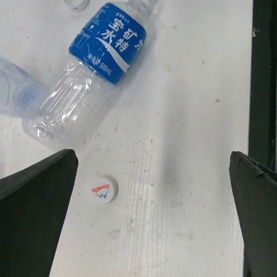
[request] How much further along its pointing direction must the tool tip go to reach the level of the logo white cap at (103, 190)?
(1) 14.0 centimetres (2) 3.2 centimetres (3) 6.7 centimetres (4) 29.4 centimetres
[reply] (3)
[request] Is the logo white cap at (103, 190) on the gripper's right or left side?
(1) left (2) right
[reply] (1)
